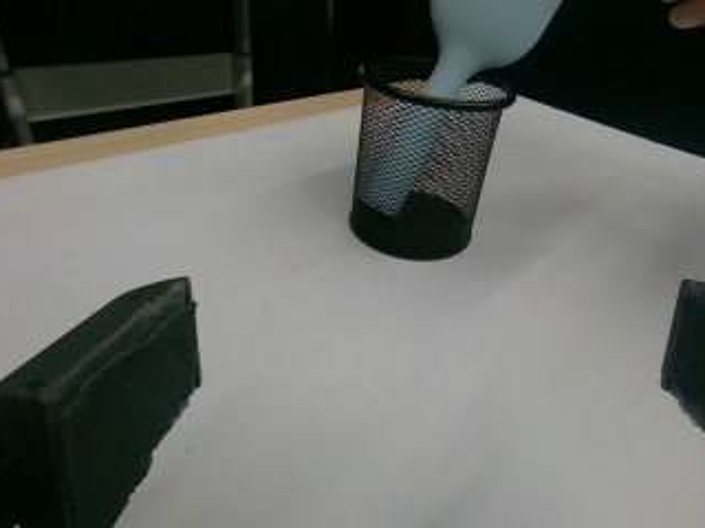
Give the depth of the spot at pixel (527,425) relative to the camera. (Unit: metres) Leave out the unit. 0.20
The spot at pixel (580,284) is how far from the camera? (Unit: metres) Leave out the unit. 0.29
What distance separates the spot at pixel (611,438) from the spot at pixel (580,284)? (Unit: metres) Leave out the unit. 0.12
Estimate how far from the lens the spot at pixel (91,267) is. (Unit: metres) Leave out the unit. 0.26
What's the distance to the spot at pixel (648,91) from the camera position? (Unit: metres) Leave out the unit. 0.61
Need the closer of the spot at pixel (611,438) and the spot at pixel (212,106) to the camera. spot at pixel (611,438)
